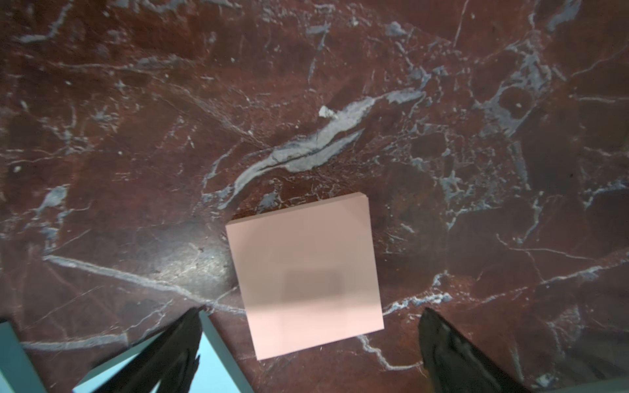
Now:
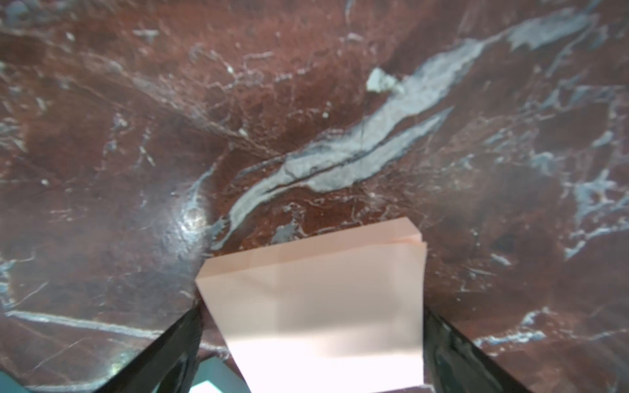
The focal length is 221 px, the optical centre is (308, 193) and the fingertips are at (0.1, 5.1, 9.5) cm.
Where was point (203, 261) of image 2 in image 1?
[210, 218]
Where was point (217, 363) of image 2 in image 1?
[205, 317]
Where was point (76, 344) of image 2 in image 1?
[89, 293]
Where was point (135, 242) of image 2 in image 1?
[166, 199]
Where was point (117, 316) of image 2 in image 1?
[133, 265]
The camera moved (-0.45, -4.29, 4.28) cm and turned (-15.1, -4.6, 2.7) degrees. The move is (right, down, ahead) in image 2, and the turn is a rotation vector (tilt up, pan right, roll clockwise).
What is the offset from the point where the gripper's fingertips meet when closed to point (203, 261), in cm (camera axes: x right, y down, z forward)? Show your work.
Same point in image 1: (210, 218)
Lens distortion: small
Corrected for the turn = (210, 218) rotated by (15.1, 4.6, -2.7) degrees = (230, 164)
Shift in y = 164 − 261 = -97 px
Pixels from centre = 164 − 193 = -29 px
Depth = (focal length × move down − pixels from centre × move ahead) / shift = (221 × (-4.29) − (-29) × 4.28) / (-97) = (-948.09 − (-124.12)) / (-97) = -823.97 / (-97) = 8.5 cm
Right of the camera ≈ -4.0 cm
Down from the camera ≈ 2.4 cm
Offset = (right, down, depth) − fingertips = (-4.0, 2.4, 8.5) − (0.1, 5.1, 9.5) = (-4.1, -2.7, -1.0) cm
Would closing now pinch that exact spot? no
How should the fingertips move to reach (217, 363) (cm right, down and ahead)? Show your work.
Same point in image 1: (205, 317)
Lens distortion: small
Corrected for the turn = (205, 317) rotated by (15.1, 4.6, -2.7) degrees = (239, 250)
Shift in y = 250 − 363 = -113 px
Pixels from centre = 250 − 193 = 57 px
Depth = (focal length × move down − pixels from centre × move ahead) / shift = (221 × (-4.29) − 57 × 4.28) / (-113) = (-948.09 − 243.96) / (-113) = -1192.05 / (-113) = 10.5 cm
Right of the camera ≈ -4.3 cm
Down from the camera ≈ 7.6 cm
Offset = (right, down, depth) − fingertips = (-4.3, 7.6, 10.5) − (0.1, 5.1, 9.5) = (-4.4, 2.5, 1.0) cm
Would closing now pinch that exact spot? no
